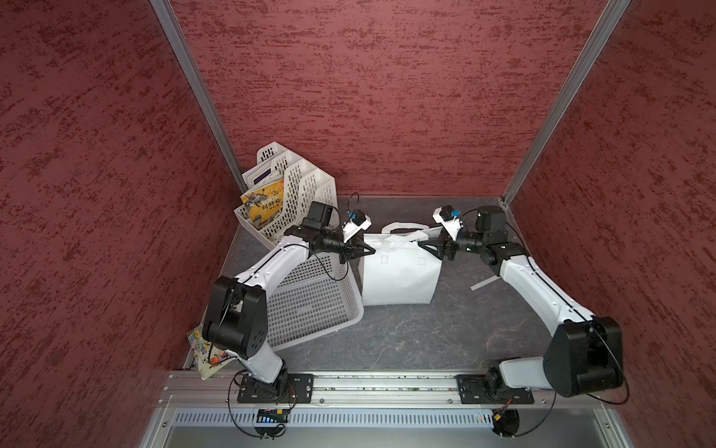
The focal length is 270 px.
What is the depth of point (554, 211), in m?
0.97
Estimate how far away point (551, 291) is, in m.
0.50
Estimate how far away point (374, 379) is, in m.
0.78
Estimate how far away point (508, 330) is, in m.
0.86
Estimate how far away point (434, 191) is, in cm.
125.7
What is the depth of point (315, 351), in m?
0.82
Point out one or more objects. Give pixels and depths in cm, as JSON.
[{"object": "white perforated plastic basket", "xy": [320, 294], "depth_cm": 92.7}, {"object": "white booklet with blue stripe", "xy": [266, 175], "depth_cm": 96.8}, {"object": "strip of white tape", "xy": [478, 285], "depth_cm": 95.9}, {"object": "aluminium base rail", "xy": [333, 390], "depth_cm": 76.4}, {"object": "yellow illustrated book", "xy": [263, 204], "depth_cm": 98.3}]
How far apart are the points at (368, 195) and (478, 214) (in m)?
0.66
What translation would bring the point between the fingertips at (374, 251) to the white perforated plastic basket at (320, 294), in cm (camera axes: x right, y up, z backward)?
-18.1, -16.3, -13.3
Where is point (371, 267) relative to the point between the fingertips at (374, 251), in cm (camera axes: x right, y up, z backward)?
-0.6, -5.0, -1.1
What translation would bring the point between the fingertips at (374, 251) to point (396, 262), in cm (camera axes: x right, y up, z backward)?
6.8, -3.4, -0.8
